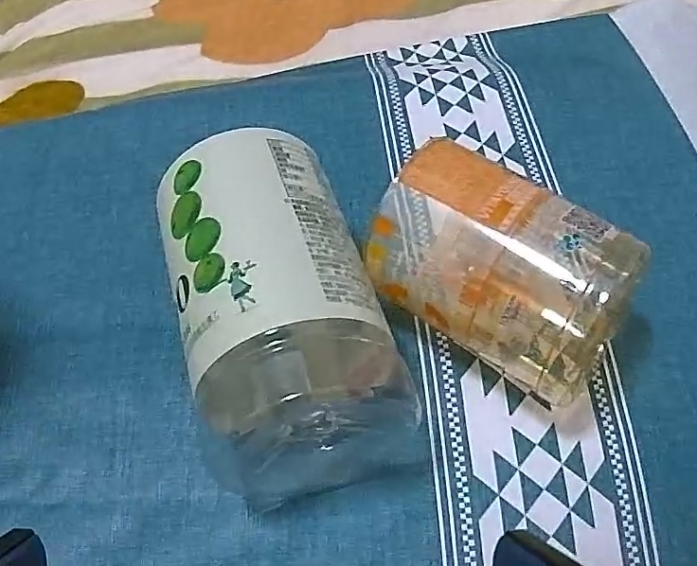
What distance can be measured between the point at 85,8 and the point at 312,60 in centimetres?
31.2

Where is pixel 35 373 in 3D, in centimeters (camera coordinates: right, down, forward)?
(-12.1, 3.4, 25.5)

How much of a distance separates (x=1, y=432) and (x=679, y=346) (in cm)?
25.7

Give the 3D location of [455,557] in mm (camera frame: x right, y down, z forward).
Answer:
(35, 84, 205)

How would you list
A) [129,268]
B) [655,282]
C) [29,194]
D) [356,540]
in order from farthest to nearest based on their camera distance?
[29,194], [129,268], [655,282], [356,540]

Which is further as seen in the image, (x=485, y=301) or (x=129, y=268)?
(x=129, y=268)

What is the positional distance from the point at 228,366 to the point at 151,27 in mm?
642

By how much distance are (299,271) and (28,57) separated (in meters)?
0.68

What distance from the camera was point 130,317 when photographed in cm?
26.7

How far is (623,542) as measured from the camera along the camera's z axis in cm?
20.3

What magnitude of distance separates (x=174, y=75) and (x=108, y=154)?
376 millimetres

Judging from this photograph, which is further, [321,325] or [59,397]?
[59,397]

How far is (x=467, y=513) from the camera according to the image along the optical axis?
0.21m

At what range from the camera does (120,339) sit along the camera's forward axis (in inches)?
10.30

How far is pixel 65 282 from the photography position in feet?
0.92

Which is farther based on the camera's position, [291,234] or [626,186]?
[626,186]

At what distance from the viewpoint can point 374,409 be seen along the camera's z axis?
20.9cm

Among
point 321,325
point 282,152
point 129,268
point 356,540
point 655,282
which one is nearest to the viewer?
point 321,325

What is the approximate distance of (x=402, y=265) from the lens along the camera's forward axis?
0.723ft

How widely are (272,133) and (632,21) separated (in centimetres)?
24.5

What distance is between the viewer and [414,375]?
0.24 metres

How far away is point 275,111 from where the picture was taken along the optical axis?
0.34 m

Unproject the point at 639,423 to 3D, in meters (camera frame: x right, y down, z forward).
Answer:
(0.102, 0.045, 0.227)
